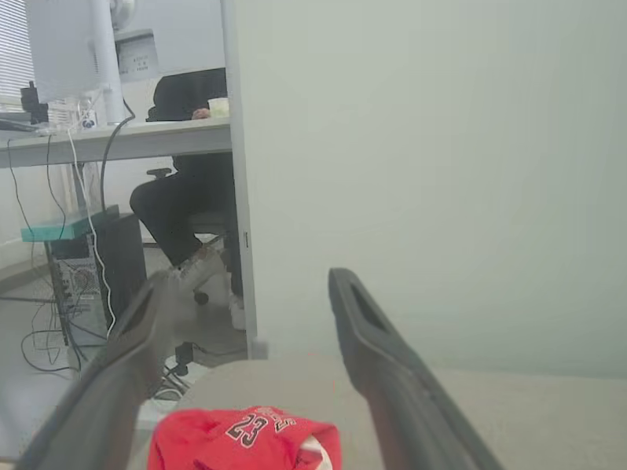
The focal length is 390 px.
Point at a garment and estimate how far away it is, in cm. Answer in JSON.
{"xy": [246, 464], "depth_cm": 32.5}
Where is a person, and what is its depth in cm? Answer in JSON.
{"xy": [183, 189], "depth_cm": 174.7}
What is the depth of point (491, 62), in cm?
67.6
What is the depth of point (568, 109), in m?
0.660
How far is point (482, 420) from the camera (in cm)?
41.2
